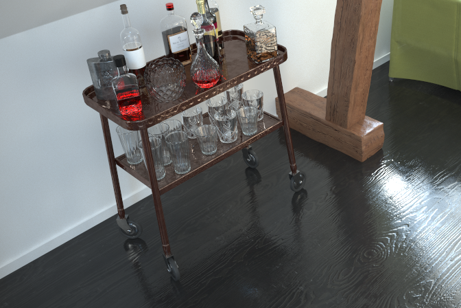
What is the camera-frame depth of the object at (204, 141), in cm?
246.5
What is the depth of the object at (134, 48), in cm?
227.3
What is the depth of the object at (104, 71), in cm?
223.3
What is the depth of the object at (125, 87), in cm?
213.7
